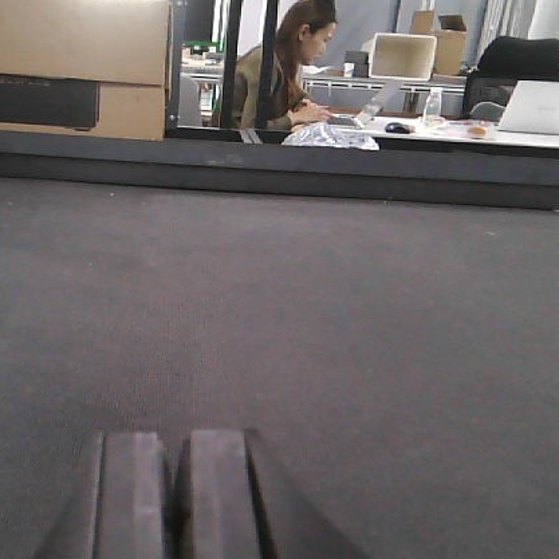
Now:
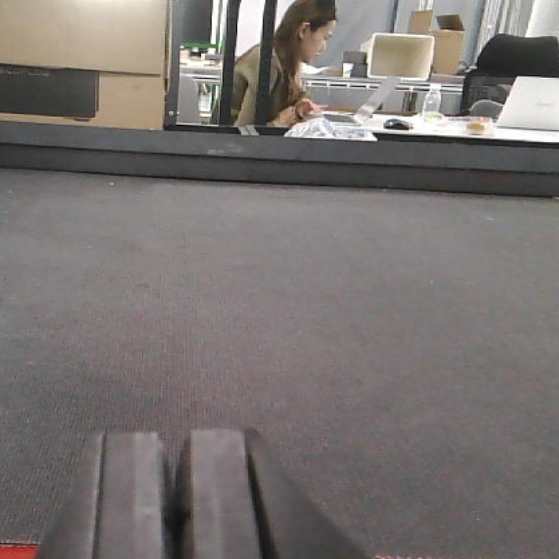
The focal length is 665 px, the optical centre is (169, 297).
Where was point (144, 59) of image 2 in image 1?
[144, 70]
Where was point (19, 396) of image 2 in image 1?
[18, 426]
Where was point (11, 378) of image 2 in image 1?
[10, 407]
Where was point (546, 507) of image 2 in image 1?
[542, 547]
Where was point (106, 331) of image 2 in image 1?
[105, 356]
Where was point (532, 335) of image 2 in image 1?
[531, 360]
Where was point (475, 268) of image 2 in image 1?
[474, 287]
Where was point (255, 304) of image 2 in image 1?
[254, 326]
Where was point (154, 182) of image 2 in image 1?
[155, 193]
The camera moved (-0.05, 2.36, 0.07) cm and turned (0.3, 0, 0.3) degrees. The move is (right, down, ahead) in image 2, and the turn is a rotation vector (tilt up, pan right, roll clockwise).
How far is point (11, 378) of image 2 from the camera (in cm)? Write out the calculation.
In image 1: (10, 407)
Lens distortion: small
Corrected for the turn = (10, 407) rotated by (-0.3, 0, -0.3) degrees = (10, 411)
Disparity in y = 411 − 378 = 33 px
Pixels from centre = 411 − 297 = 114 px
Depth = (focal length × move down − pixels from centre × move ahead) / disparity = (665 × 2.36 − 114 × 0.07) / 33 = (1569.4 − 7.98) / 33 = 1561.42 / 33 = 47.3 cm
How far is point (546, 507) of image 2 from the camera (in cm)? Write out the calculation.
In image 1: (542, 547)
Lens distortion: too large to triangulate
Depth by eye ≈ 36.7 cm
